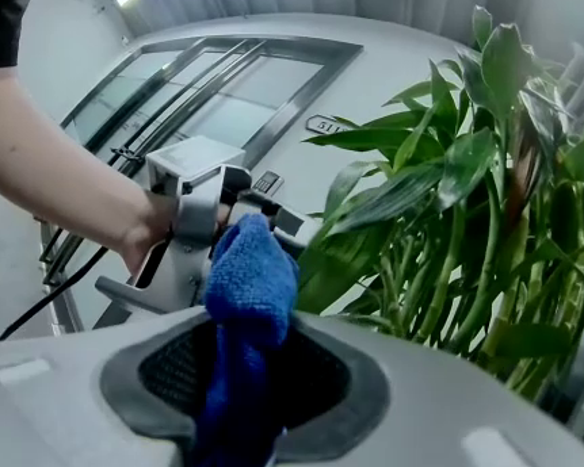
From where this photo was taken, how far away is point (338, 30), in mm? 1234mm.
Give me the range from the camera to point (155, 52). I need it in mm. 2111mm.
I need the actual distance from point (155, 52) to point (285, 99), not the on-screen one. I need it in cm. 326.6cm.
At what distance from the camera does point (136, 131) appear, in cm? 110.9cm.
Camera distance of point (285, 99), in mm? 1056mm.
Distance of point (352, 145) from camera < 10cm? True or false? False.
